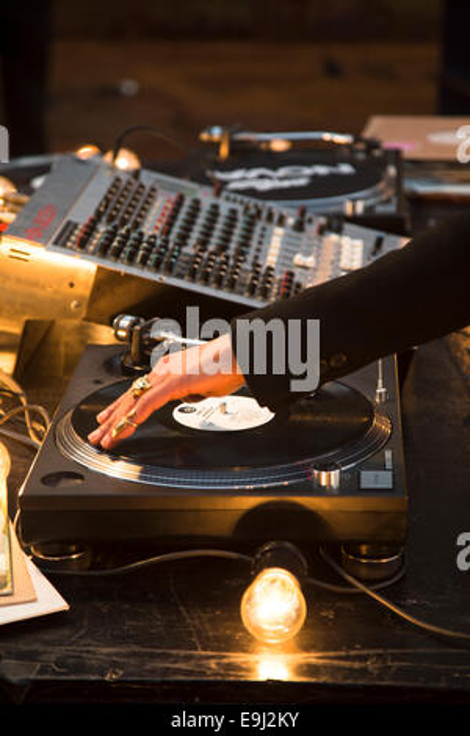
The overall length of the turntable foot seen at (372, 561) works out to 59 mm.
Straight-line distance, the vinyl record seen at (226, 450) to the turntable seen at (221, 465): 38 mm.
